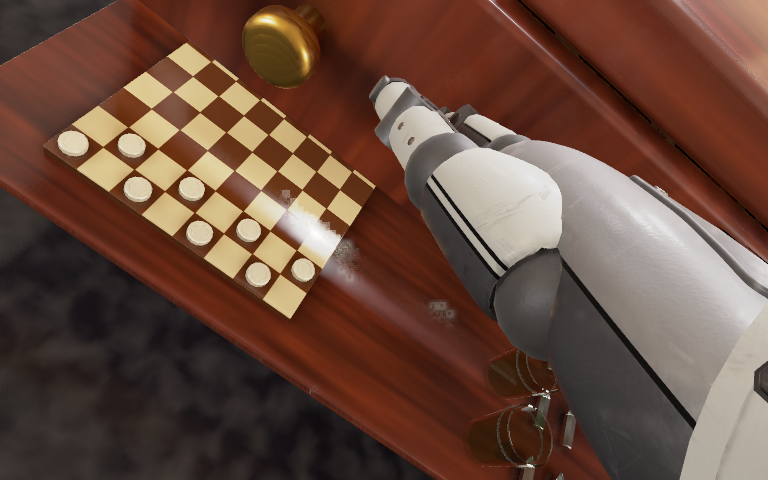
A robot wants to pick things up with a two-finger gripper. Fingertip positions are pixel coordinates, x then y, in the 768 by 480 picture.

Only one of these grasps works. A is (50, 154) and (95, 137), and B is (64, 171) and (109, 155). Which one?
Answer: A

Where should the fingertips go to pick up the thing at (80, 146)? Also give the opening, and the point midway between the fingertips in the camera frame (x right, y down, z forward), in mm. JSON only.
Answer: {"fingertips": [[44, 142], [100, 148]], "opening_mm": 51, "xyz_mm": [-334, -102, 541]}

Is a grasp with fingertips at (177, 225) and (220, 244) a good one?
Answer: Yes

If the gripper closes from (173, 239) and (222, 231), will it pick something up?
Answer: Yes

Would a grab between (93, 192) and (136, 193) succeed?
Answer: No

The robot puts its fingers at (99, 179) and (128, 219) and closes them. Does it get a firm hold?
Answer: No

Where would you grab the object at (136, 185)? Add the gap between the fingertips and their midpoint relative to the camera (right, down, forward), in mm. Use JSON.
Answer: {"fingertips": [[112, 185], [161, 196]], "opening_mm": 49, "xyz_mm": [-271, -54, 554]}

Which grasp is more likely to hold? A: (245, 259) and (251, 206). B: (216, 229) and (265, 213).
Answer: A

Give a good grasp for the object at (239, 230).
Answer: [[229, 220], [266, 243]]

